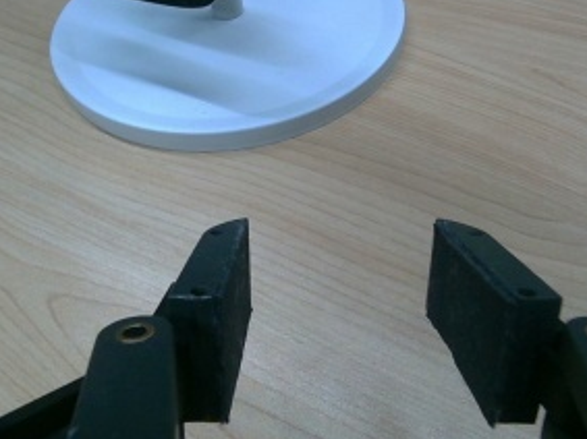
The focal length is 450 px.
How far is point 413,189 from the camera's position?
200 mm

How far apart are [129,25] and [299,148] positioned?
14.0cm

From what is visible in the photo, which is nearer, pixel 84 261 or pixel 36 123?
pixel 84 261

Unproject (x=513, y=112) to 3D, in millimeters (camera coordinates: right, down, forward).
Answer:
(110, -53, 223)

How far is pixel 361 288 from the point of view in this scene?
6.85 inches

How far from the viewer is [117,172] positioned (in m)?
0.218

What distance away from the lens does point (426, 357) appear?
157 mm

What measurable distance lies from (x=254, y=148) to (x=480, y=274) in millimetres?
158

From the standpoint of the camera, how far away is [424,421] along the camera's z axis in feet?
0.476

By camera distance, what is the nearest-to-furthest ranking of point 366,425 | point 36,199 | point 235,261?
1. point 235,261
2. point 366,425
3. point 36,199

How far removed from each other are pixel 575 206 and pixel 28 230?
239mm

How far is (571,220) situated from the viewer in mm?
185

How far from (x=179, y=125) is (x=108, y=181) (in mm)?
43

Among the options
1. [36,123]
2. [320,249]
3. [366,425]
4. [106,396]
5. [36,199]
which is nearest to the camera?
[106,396]

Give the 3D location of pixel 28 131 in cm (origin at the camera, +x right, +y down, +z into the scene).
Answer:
(-13.9, -4.6, 23.8)

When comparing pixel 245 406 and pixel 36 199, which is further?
pixel 36 199

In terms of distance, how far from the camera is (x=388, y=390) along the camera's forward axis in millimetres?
152

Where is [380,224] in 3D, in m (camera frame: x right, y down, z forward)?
(0.037, 0.002, 0.190)

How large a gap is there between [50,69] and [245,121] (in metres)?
0.137

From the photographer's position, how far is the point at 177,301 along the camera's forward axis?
72mm

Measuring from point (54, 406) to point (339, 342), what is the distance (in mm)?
112

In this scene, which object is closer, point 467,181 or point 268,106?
point 467,181

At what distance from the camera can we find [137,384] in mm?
58
